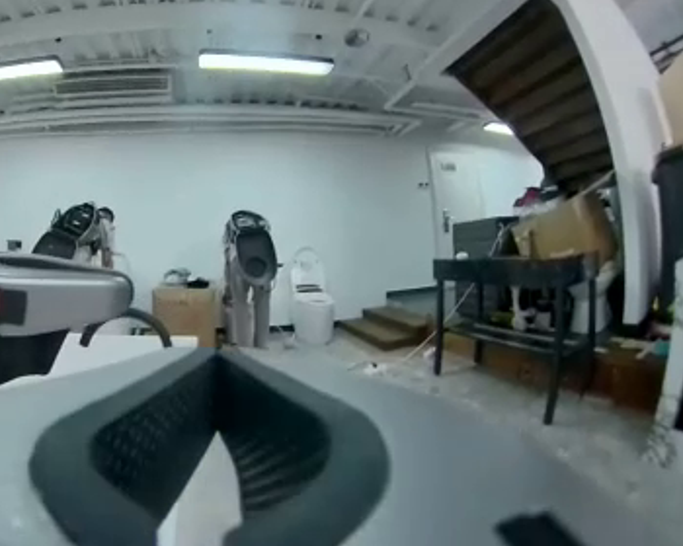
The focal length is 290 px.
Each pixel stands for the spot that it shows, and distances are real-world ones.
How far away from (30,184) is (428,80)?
15.196 ft

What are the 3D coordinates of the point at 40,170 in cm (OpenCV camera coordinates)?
(-327.7, -101.8, 196.9)

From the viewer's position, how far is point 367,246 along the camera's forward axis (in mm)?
3893

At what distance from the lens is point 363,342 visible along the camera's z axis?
3.180 metres

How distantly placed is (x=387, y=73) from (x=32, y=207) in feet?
14.242

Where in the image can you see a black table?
(531,291)

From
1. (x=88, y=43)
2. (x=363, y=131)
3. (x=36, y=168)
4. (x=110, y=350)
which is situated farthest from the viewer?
(x=363, y=131)

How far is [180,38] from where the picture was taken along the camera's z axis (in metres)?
1.694

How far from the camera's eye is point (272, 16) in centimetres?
166.0

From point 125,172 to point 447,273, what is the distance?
10.641 ft

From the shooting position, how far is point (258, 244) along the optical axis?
2032 millimetres

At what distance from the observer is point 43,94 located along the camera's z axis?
5.199ft

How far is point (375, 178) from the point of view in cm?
387.8

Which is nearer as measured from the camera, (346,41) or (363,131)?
(346,41)

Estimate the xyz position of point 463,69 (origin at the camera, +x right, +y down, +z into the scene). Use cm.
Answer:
(140.5, -194.4, 269.0)

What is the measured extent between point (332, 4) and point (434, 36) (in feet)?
3.447

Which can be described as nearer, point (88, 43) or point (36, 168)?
point (88, 43)

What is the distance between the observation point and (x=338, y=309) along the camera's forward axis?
378.5 cm
